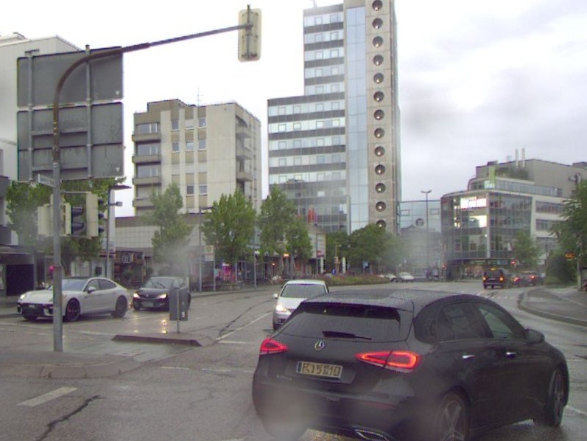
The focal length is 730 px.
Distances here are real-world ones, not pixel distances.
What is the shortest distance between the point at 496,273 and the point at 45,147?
2677 inches

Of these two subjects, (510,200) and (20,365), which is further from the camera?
(510,200)

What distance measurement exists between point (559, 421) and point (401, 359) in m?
3.25

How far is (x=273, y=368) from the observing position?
230 inches

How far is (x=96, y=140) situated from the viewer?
13843mm

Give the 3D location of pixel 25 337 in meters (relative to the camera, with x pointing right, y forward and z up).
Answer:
(-5.66, 14.57, -2.36)

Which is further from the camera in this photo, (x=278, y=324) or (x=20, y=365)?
(x=20, y=365)

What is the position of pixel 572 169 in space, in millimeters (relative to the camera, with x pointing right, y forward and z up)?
(14881, 43462, 2535)

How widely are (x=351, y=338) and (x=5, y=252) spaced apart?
4290cm

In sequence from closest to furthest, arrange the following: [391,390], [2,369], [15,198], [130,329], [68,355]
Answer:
[391,390] → [2,369] → [68,355] → [130,329] → [15,198]

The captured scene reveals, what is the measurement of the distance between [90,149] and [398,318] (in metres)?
9.51

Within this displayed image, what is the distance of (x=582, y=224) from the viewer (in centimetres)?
5207

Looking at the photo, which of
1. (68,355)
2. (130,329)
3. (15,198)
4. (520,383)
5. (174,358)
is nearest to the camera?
(520,383)

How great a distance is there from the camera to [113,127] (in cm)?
1384

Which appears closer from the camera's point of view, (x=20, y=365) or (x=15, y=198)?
(x=20, y=365)

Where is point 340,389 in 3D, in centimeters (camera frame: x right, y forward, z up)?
(34, 563, -124)

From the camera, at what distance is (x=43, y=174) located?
1311cm

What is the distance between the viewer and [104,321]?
64.7 feet

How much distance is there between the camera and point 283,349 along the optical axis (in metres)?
5.84

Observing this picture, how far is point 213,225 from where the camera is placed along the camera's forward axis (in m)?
67.0

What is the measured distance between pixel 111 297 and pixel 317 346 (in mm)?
20743

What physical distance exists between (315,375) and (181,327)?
37.6 feet

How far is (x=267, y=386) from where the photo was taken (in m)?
5.72
